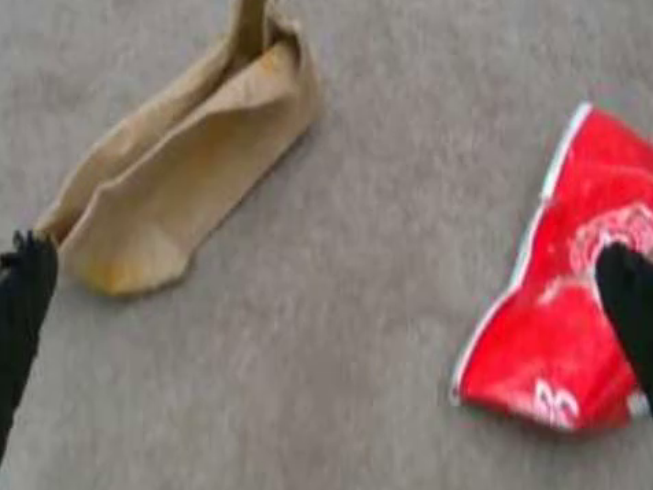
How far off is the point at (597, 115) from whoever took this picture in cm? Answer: approx. 39.7 centimeters
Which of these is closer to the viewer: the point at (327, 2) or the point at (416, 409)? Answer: the point at (416, 409)
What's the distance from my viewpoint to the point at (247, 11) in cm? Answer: approx. 38.9 centimeters
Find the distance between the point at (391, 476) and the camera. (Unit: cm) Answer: approx. 31.4 centimeters
